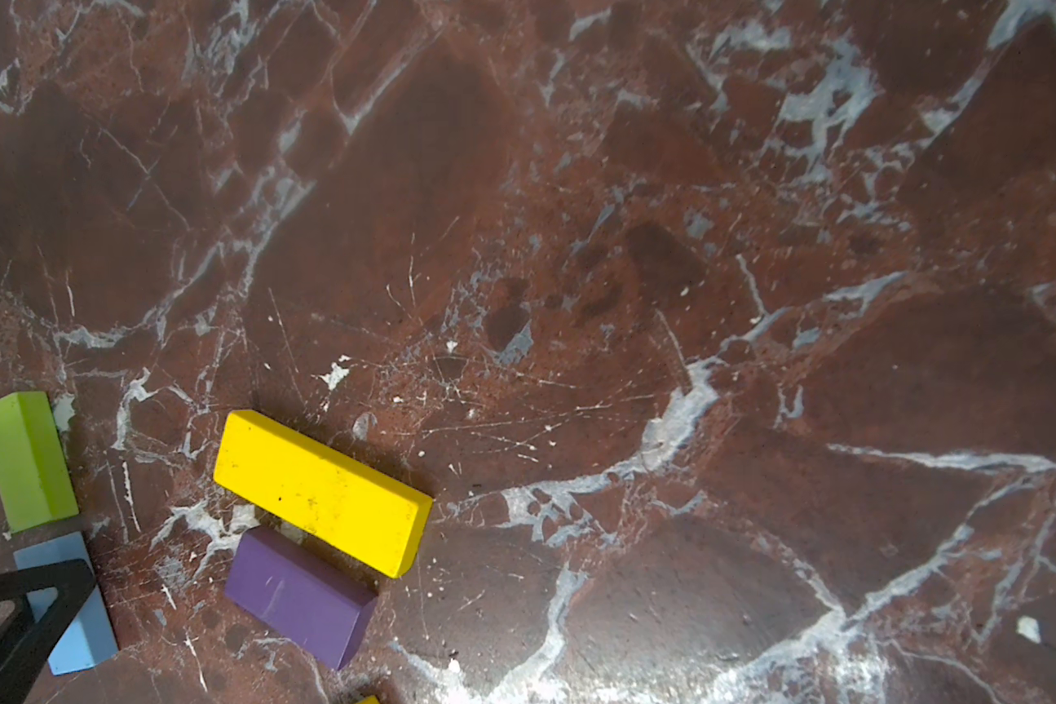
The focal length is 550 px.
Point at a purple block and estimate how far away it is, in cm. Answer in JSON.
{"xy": [285, 586], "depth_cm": 22.7}
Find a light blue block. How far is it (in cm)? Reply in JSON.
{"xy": [85, 648], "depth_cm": 26.2}
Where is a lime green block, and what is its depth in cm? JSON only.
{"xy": [19, 423], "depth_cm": 26.4}
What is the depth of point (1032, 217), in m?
0.15
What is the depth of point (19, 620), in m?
0.26
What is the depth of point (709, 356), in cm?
18.4
